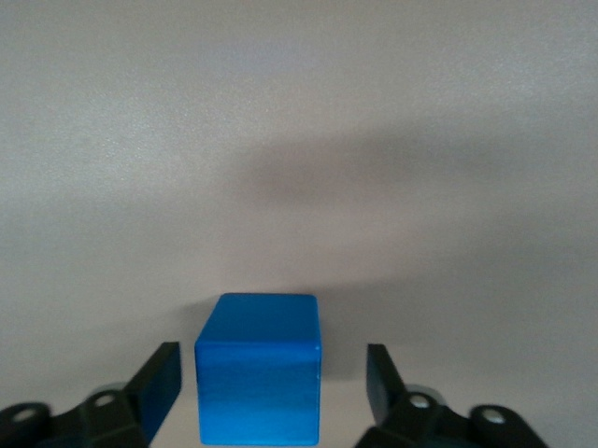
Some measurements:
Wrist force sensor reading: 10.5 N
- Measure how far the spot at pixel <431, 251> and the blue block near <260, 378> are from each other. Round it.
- A straight line from the spot at pixel <431, 251> to the blue block near <260, 378> would be 10 centimeters long.
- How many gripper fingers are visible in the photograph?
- Two gripper fingers are visible.
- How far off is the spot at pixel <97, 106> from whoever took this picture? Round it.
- The distance from the camera to the spot at pixel <97, 106> is 16 centimeters.
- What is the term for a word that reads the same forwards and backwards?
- Such a word is called a palindrome.
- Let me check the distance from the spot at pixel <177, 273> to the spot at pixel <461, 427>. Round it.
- The distance from the spot at pixel <177, 273> to the spot at pixel <461, 427> is 14 centimeters.
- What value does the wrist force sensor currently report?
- The wrist force sensor reports 10.5 N.
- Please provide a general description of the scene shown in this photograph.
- A solid blue block with slightly rounded edges rests on a plain, pale grey surface. Two black gripper fingers extend into view from the lower corners, one on either side of the block. Soft shadows fall across the otherwise empty surface.
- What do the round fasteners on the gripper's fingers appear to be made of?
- Metal, by appearance.
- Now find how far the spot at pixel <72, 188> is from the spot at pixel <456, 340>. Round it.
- distance from the spot at pixel <456, 340> to the spot at pixel <72, 188> is roughly 21 centimeters
